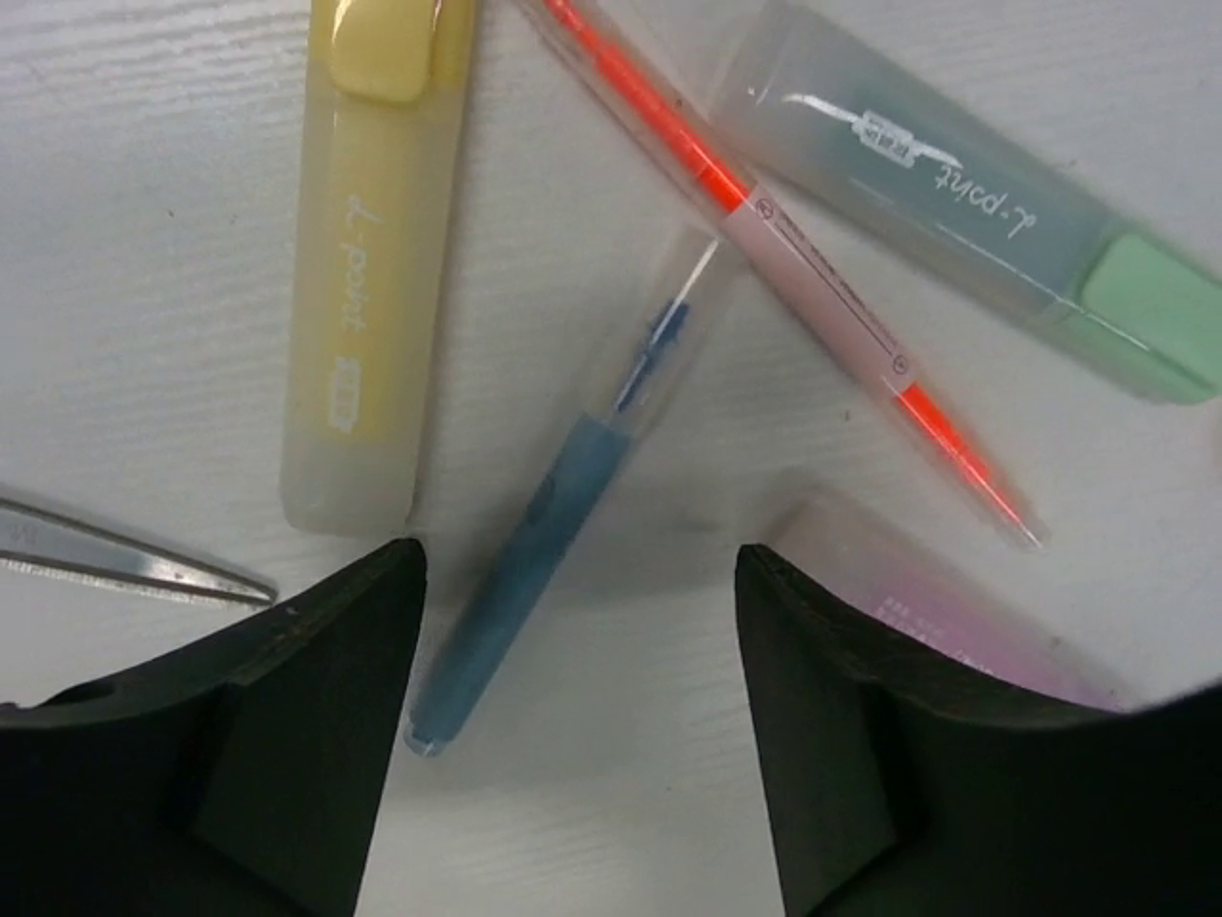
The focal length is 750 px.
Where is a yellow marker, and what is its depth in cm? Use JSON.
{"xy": [388, 58], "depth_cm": 10.7}
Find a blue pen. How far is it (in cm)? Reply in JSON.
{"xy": [638, 377], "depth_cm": 14.3}
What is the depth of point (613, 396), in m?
0.143
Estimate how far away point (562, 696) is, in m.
0.164
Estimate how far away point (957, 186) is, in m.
0.126
